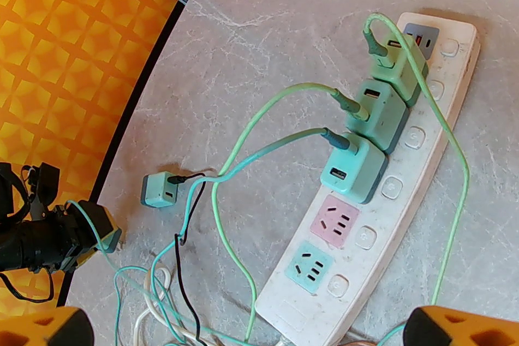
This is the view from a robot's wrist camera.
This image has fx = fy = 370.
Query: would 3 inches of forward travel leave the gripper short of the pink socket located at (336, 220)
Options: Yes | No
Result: Yes
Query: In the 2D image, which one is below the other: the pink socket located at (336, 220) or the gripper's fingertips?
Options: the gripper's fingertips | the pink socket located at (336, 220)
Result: the gripper's fingertips
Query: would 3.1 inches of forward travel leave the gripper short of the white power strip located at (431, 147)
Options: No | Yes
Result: Yes
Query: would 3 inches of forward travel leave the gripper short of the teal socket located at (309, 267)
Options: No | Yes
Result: Yes
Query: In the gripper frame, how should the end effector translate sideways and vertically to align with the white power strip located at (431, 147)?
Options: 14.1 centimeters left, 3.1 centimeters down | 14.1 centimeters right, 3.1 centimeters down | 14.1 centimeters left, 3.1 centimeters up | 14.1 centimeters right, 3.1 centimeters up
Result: 14.1 centimeters right, 3.1 centimeters down
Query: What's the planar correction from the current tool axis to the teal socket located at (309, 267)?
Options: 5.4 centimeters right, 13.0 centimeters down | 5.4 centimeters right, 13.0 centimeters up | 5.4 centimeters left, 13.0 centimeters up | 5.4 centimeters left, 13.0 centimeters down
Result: 5.4 centimeters right, 13.0 centimeters down
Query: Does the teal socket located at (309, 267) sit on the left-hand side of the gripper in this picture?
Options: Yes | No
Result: No
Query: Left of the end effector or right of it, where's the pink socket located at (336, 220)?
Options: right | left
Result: right
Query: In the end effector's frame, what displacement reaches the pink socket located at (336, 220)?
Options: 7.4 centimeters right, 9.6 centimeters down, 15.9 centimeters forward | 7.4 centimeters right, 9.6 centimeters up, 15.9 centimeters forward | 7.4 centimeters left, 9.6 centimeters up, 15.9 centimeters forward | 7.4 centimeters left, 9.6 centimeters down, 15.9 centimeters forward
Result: 7.4 centimeters right, 9.6 centimeters down, 15.9 centimeters forward
